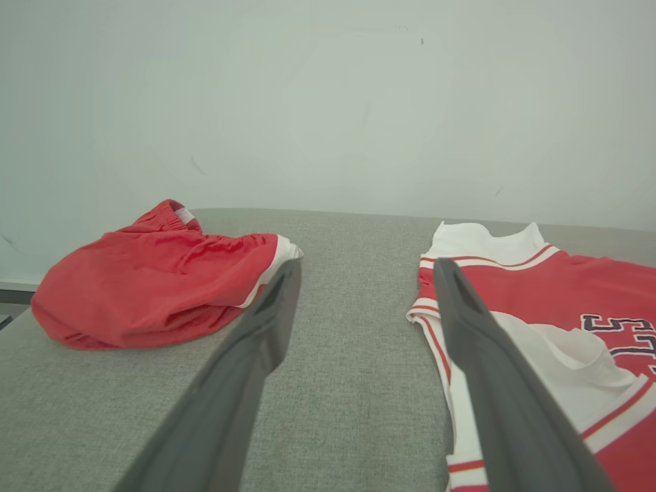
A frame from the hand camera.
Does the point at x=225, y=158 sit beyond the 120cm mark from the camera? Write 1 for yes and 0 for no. 0
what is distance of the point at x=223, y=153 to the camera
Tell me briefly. 64.1cm or so.
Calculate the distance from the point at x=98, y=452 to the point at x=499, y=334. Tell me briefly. approx 23.7cm
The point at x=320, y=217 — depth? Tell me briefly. Close to 46.8cm.
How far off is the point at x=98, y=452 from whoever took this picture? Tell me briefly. Close to 19.6cm.
